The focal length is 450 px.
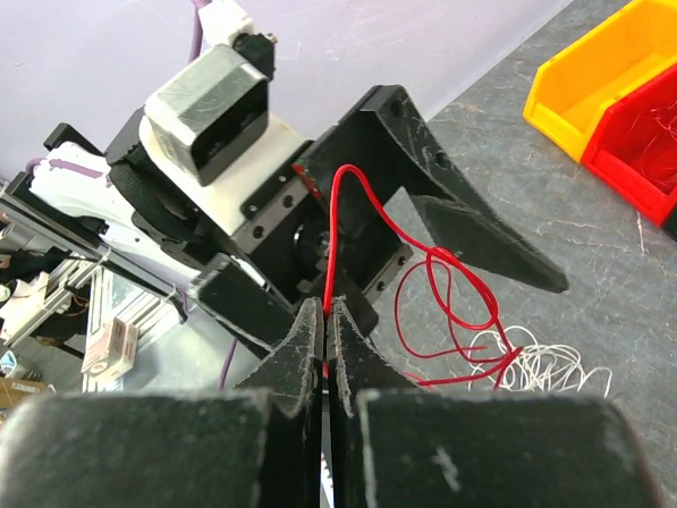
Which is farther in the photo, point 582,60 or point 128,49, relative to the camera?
point 128,49

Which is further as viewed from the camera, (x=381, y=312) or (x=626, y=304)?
(x=381, y=312)

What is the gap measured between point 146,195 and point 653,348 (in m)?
0.436

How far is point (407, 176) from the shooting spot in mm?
218

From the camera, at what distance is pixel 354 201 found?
0.218 metres

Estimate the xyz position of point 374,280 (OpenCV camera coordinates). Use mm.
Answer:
(20, 15, 242)

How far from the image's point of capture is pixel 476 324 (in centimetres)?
50.2

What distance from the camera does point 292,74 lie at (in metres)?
0.691

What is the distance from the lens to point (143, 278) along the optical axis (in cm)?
81.3

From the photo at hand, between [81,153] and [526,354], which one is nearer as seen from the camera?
[81,153]

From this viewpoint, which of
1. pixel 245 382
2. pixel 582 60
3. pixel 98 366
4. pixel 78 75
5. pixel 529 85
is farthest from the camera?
pixel 98 366

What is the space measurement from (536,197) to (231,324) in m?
0.481

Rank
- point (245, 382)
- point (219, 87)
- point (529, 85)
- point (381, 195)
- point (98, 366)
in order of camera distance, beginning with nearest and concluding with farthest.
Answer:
point (245, 382)
point (219, 87)
point (381, 195)
point (529, 85)
point (98, 366)

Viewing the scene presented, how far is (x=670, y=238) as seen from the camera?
1.439 ft

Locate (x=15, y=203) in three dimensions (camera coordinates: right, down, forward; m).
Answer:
(-0.331, -0.052, 0.444)

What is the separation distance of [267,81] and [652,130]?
49.2cm

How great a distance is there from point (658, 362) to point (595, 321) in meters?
0.061

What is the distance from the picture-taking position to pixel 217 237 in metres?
0.276

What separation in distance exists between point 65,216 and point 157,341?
1.413 ft

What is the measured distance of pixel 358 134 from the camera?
0.207m

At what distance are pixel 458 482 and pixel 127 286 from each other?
1.099m

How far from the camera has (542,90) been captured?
1.834ft

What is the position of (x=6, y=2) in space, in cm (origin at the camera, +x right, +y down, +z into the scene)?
(-39.5, -29.9, 51.8)
